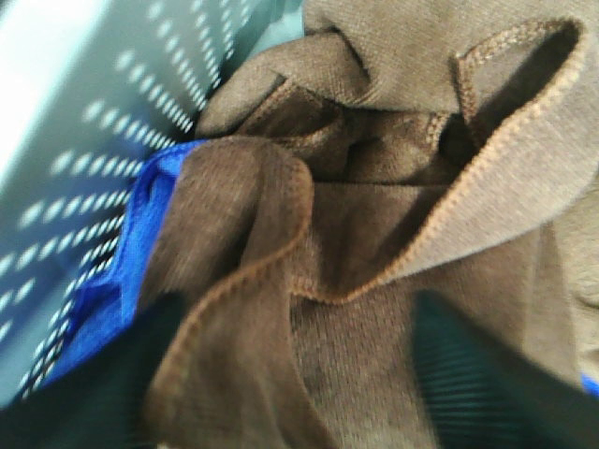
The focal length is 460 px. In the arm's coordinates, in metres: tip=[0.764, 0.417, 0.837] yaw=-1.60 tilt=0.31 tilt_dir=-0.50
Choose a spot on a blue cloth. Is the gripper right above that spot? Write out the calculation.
Blue cloth: at (103, 312)
Where the gripper would land: (285, 298)
Offset right in the picture ≈ -0.055 m
Offset up in the picture ≈ -0.004 m
Picture right, in the arm's axes = (cos(yaw), sin(yaw)) = (cos(-1.60), sin(-1.60)) = (-0.029, -1.000)
Picture up, in the arm's axes = (-sin(yaw), cos(yaw)) = (1.000, -0.029)
Move = offset right × picture right + offset up × picture up = -0.055 × (-0.029, -1.000) + (-0.004) × (1.000, -0.029) = (-0.002, 0.055) m
Target = tip + move = (0.764, 0.417) + (-0.002, 0.055) = (0.762, 0.472) m
Distance to move = √((-0.002)² + 0.055²) = 0.055 m
Lined up (within 0.02 m)? 0.055 ≥ 0.02, so no
